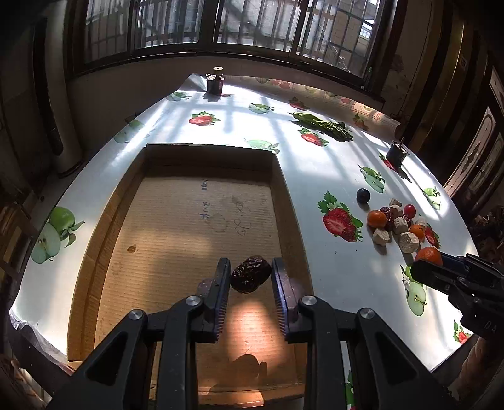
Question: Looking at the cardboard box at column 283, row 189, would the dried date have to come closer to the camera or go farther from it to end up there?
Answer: farther

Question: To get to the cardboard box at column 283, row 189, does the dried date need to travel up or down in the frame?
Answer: up

